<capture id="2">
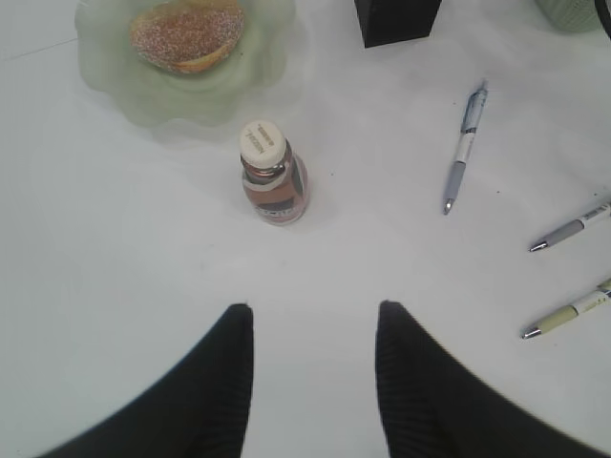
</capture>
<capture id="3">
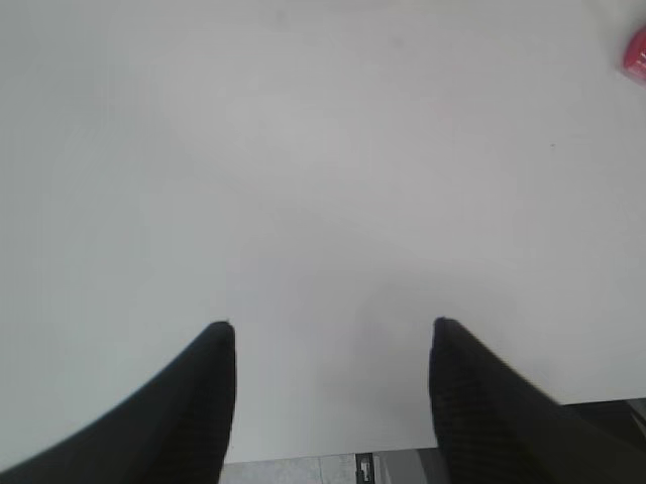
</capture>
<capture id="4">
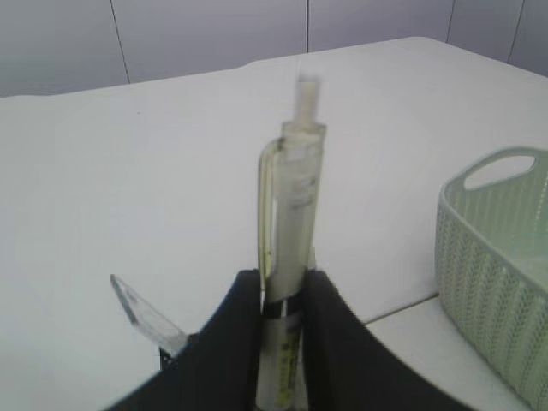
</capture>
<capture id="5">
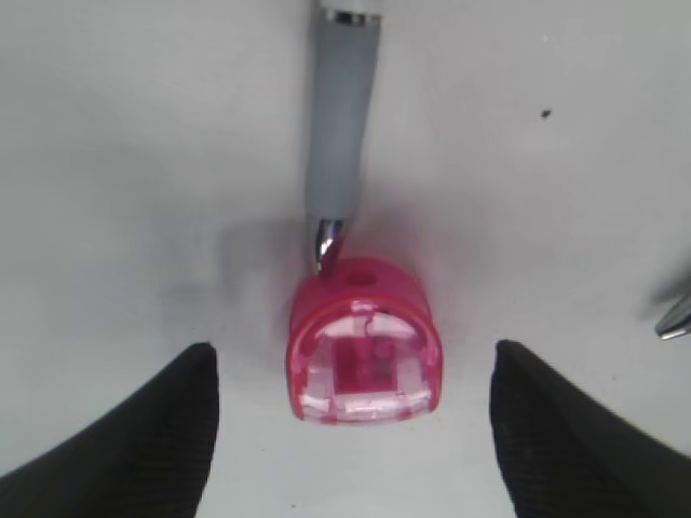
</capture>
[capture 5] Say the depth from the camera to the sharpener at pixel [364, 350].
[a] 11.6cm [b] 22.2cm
a
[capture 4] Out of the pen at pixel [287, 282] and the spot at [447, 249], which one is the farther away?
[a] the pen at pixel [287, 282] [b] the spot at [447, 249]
b
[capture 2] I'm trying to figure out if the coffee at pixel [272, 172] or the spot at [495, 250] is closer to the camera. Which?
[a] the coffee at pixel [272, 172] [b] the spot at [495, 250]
a
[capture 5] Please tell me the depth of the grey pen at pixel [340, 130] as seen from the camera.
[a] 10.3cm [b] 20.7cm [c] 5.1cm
a
